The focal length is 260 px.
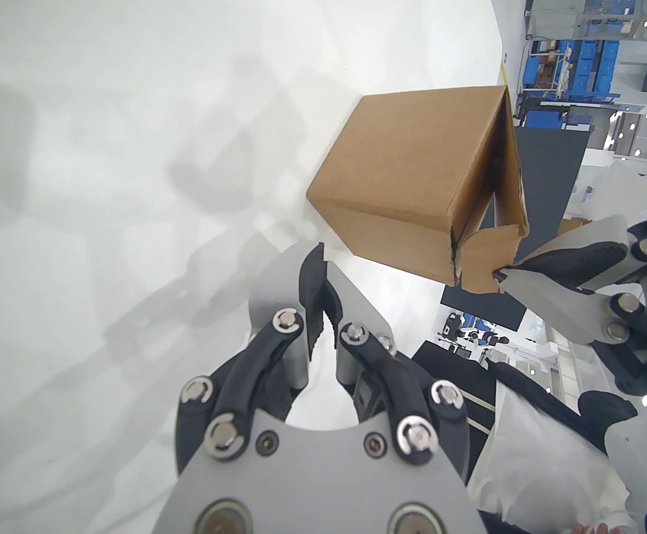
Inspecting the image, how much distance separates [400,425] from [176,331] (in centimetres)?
9.6

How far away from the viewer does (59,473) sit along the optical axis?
82 mm

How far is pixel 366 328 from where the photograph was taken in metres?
0.09

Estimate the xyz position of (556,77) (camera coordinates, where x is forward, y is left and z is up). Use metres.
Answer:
(4.751, -4.815, 3.908)

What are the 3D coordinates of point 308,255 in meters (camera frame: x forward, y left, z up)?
(0.102, 0.006, 0.004)

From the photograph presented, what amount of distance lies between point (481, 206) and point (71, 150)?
0.18 metres

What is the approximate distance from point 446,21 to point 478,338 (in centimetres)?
764.1

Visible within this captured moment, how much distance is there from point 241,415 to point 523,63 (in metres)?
7.19

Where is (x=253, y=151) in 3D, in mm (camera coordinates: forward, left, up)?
(114, 32, 52)

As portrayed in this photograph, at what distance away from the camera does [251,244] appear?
12.7 centimetres

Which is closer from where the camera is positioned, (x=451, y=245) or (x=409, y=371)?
(x=409, y=371)

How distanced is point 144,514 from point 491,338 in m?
7.71

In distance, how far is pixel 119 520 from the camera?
4.14 inches

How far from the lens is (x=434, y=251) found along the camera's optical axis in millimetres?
128

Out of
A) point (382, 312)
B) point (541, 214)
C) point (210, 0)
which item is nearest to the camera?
point (210, 0)

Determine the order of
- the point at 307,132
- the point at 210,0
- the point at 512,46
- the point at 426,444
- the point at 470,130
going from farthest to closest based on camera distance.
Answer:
the point at 512,46
the point at 307,132
the point at 470,130
the point at 210,0
the point at 426,444

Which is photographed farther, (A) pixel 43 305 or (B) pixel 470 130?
(B) pixel 470 130

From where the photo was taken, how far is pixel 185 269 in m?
0.10

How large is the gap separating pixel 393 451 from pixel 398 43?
0.798 feet

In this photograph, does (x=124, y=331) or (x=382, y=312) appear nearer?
(x=124, y=331)

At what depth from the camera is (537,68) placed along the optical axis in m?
4.86

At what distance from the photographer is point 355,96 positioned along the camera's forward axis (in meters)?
0.16

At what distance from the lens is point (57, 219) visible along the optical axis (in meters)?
0.07
